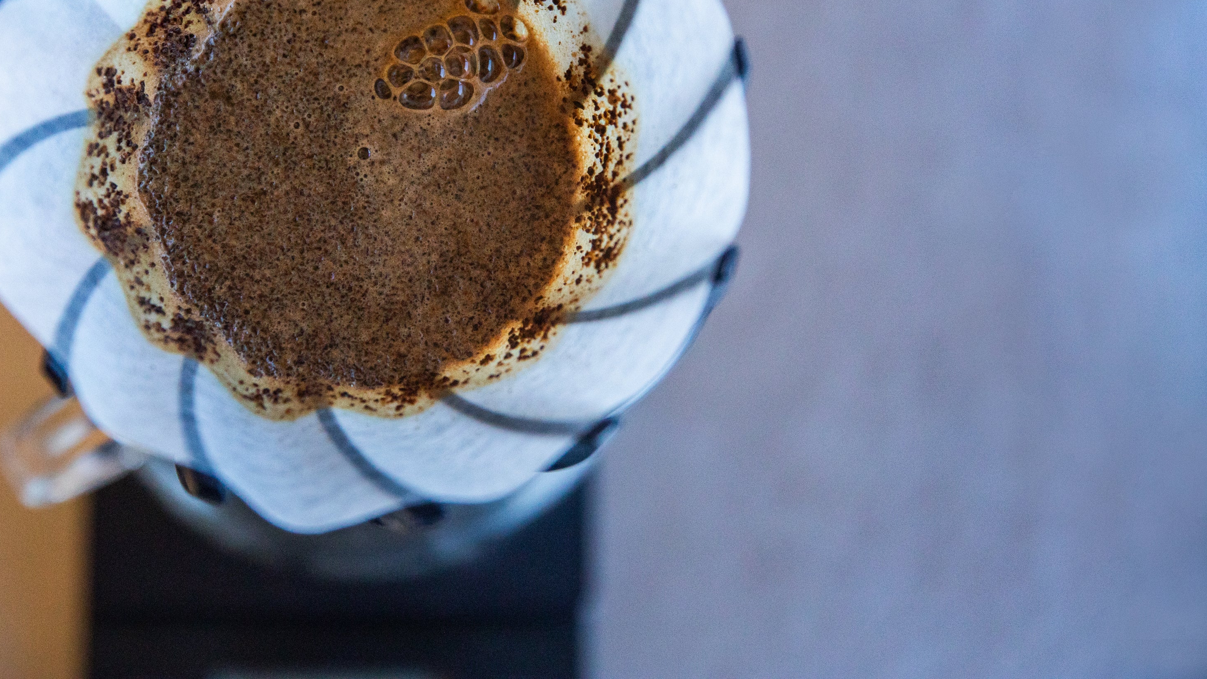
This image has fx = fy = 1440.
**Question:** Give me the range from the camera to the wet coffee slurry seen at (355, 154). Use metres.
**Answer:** 0.244m

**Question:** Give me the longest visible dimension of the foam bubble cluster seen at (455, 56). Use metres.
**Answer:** 0.028m

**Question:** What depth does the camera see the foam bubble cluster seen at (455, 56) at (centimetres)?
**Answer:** 24.3cm

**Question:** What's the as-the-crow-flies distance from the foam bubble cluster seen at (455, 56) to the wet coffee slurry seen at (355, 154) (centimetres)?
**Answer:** 2.4cm

